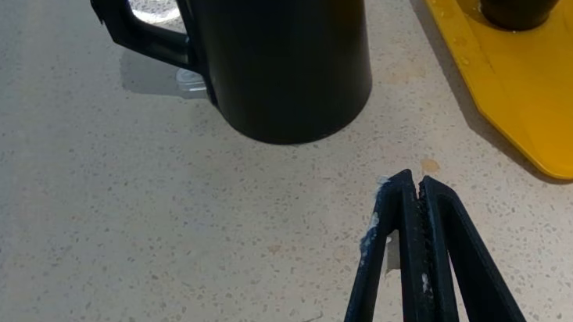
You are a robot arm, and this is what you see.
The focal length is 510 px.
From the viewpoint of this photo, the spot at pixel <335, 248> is 0.358 m away.
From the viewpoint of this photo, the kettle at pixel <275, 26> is 0.330 m away.
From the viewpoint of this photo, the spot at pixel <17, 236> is 0.403 m away.
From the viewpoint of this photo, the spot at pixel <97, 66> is 0.498 m away.
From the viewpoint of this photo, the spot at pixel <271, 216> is 0.380 m away.
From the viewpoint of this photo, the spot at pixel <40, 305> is 0.366 m away.
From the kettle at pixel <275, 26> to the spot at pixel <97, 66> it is 0.232 m.
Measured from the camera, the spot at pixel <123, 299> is 0.360 m away.
